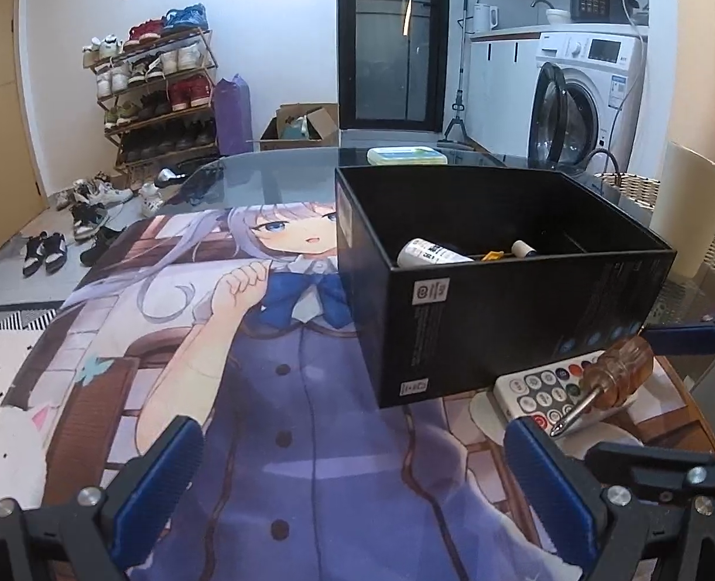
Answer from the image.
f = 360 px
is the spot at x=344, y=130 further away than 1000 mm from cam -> yes
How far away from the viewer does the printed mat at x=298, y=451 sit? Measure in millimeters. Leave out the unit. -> 138
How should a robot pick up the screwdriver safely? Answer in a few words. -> Grip its handle, keeping the tip pointed away
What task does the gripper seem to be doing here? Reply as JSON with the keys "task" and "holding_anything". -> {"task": "picking up or sorting small items around a black box on a table", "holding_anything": false}
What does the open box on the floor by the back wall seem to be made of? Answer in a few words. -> Brown cardboard
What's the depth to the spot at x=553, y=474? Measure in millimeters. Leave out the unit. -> 72
